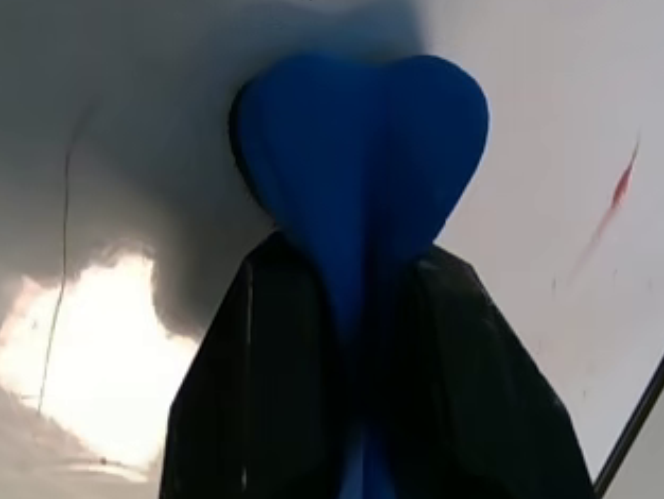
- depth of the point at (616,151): 15.4cm.
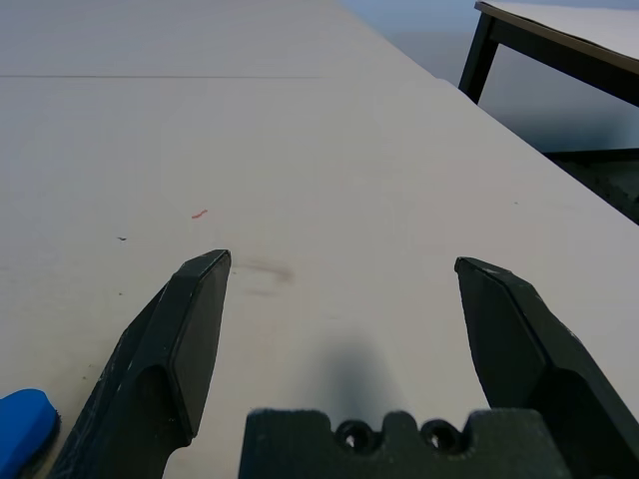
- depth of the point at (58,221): 20.6cm.
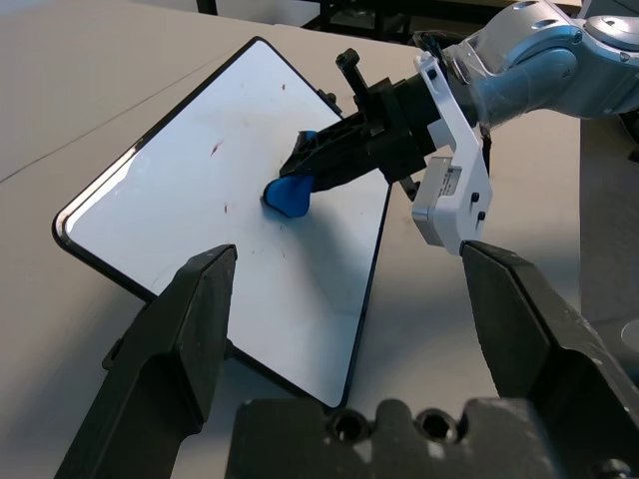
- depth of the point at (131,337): 8.1cm.
